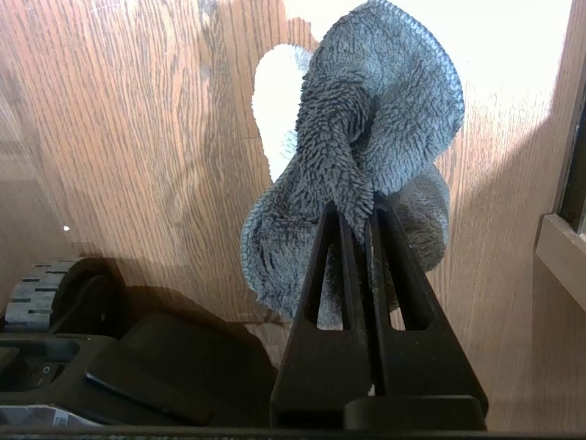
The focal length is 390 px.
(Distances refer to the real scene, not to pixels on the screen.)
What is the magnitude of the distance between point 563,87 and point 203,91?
1.289 feet

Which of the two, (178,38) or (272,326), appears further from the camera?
(272,326)

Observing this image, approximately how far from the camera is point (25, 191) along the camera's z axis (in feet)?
1.643

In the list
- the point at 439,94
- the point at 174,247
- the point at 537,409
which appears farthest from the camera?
the point at 537,409

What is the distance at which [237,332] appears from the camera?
579 mm

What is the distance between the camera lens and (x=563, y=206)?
44.3 cm

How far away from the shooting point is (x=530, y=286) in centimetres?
52.4

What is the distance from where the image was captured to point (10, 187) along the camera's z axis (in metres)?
0.500

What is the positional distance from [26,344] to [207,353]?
0.189 metres

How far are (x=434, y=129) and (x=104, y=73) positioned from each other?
41.6 cm

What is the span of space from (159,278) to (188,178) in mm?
157

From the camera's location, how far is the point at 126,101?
0.440m

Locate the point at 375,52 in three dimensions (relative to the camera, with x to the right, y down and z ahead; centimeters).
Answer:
(2.7, -5.6, 12.9)

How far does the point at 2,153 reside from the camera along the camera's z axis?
1.575 feet

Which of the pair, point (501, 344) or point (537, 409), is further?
point (537, 409)

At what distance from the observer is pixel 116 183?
0.487 metres

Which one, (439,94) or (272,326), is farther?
(272,326)

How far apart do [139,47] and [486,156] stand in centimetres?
40.0

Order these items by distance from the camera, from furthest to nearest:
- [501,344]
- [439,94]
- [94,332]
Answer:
[501,344] → [94,332] → [439,94]

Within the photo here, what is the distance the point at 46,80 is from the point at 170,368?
33.4 cm

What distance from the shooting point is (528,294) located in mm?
531

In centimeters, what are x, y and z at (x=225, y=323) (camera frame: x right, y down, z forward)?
(-9.8, 14.8, 57.5)

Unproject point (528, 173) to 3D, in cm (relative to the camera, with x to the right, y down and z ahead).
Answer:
(28.2, -5.6, 44.9)
